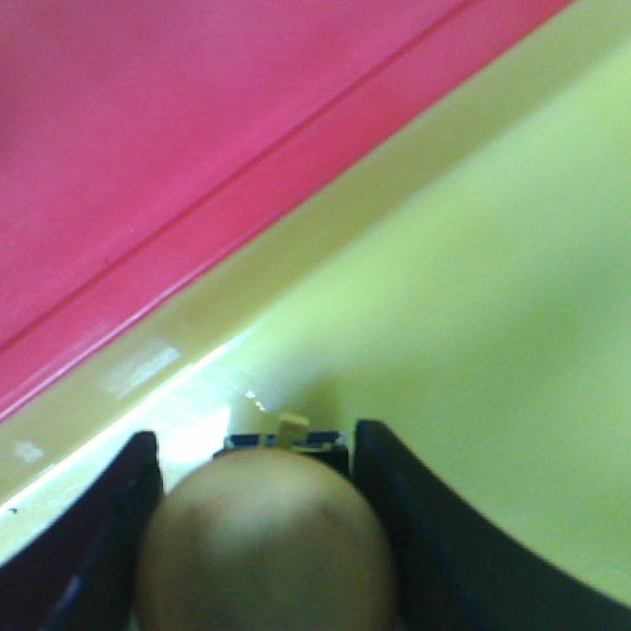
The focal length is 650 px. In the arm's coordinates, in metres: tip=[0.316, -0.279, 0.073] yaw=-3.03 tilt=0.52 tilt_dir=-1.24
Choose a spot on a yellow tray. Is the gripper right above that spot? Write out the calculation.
Yellow tray: at (471, 292)
Going straight down, the gripper lands at: (269, 477)
Error right in the image: about 0.047 m
Error up in the image: about 0.040 m
Image right, in the arm's axes = (cos(yaw), sin(yaw)) = (cos(-3.03), sin(-3.03)) = (-0.994, -0.111)
Image up, in the arm's axes = (-sin(yaw), cos(yaw)) = (0.111, -0.994)
Move = error right * image right + error up * image up = 0.047 * (-0.994, -0.111) + 0.040 * (0.111, -0.994) = (-0.042, -0.045) m
Goal = tip + move = (0.316, -0.279) + (-0.042, -0.045) = (0.274, -0.324) m
Distance to move = sqrt((-0.042)^2 + (-0.045)^2) = 0.062 m
Lined up (within 0.02 m)? 0.062 >= 0.02, so no
